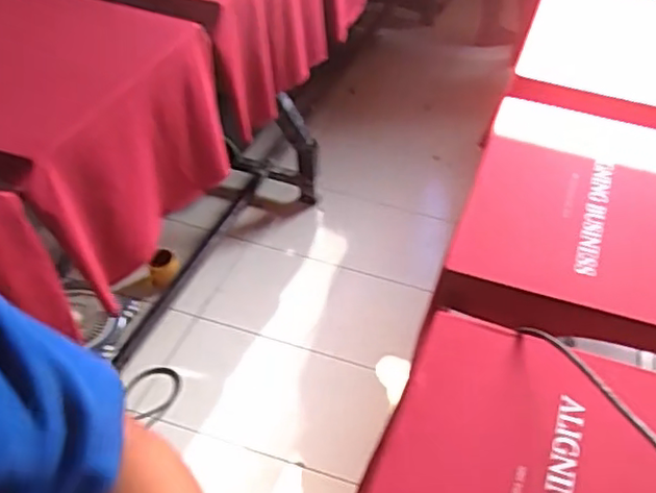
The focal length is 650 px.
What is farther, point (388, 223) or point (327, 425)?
point (388, 223)

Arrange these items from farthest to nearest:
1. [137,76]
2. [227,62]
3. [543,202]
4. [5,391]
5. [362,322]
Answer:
[362,322] > [227,62] > [137,76] > [543,202] > [5,391]

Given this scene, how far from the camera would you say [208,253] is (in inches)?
81.79

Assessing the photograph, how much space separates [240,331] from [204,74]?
884mm

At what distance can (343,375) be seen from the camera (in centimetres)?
176.8

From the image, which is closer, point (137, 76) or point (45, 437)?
point (45, 437)

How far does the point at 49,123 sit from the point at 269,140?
1160 millimetres

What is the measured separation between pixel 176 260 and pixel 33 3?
0.860 metres

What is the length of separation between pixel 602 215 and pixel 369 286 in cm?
120.2

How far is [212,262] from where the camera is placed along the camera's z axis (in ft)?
6.797

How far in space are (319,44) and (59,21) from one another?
0.631m

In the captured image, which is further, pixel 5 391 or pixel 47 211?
pixel 47 211

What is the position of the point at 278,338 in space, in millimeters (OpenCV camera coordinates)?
(-132, 263, 1890)

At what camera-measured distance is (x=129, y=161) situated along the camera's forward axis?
1180 mm

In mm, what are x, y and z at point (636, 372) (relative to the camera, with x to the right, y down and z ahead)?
(342, 140, 682)

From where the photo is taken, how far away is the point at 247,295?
200.9 centimetres

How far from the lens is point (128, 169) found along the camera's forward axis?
1.177 metres

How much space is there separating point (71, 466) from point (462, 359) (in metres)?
0.477

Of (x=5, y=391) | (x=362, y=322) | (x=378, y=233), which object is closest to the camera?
(x=5, y=391)

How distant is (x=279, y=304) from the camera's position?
1996 millimetres

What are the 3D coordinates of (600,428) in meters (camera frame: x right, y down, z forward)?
(0.274, 0.184, 0.622)

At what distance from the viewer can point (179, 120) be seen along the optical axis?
1202 mm

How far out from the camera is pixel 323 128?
2782mm
